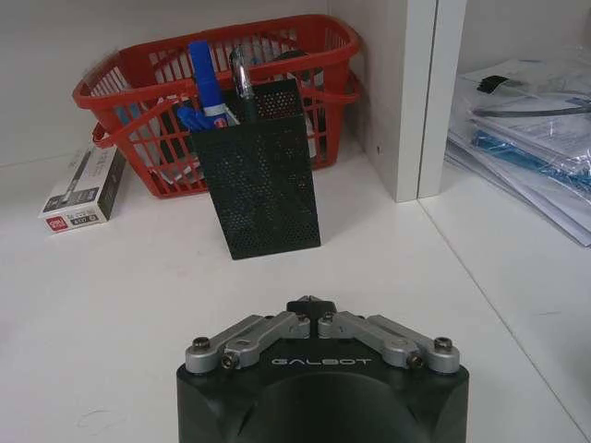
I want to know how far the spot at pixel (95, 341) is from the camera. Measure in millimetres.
245 mm
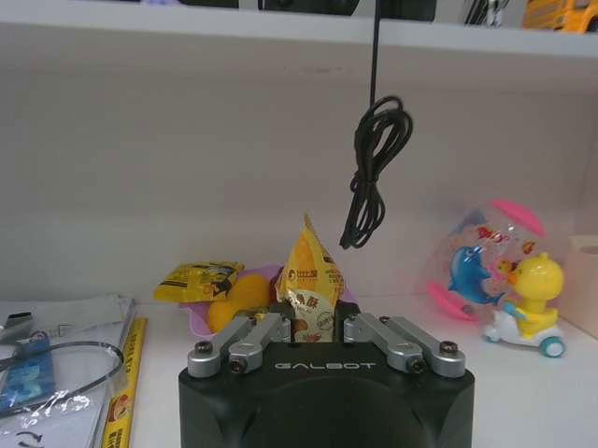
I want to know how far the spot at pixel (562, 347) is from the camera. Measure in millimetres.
437 mm
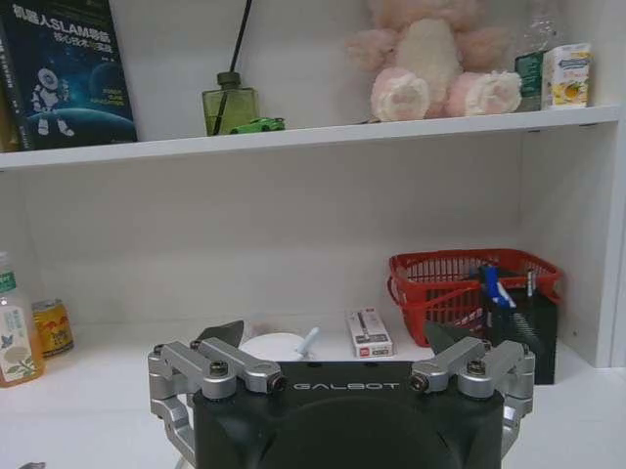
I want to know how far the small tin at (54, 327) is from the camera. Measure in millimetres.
661 mm
